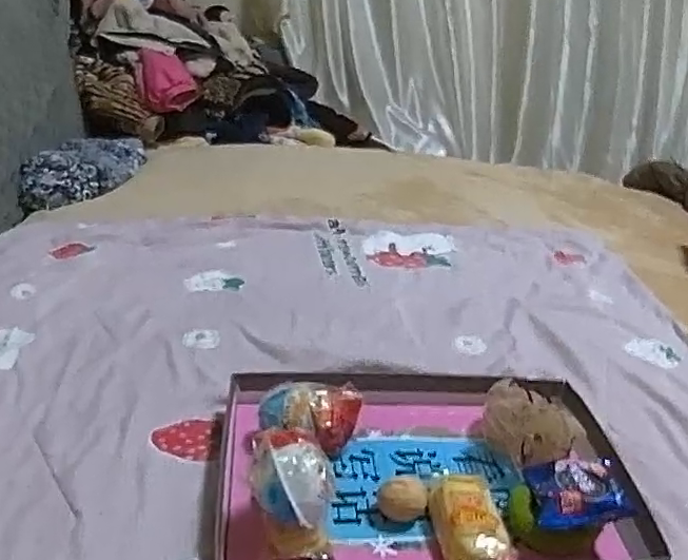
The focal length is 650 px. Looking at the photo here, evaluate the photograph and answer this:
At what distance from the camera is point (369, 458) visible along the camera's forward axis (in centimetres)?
49.5

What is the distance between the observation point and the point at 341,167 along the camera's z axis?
1530 millimetres

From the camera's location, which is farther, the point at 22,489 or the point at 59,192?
the point at 59,192

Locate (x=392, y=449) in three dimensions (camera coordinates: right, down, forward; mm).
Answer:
(40, 133, 507)

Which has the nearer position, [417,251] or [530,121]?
[417,251]

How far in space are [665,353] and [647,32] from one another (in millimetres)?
2633

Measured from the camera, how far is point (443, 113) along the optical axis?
2675mm

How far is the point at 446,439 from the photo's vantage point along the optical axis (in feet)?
1.725

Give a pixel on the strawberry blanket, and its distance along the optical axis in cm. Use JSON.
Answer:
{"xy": [53, 542], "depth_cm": 37.3}

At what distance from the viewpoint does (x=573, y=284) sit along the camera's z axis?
0.877 meters

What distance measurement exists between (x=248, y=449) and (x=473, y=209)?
0.874 meters

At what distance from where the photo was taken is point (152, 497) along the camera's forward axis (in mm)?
431

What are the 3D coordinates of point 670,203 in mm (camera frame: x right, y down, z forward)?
(923, -271, 1694)

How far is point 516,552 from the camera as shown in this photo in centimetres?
40.8

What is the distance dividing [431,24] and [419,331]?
2202 mm

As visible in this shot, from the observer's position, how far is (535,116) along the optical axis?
109.51 inches

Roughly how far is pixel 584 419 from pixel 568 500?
0.146 meters
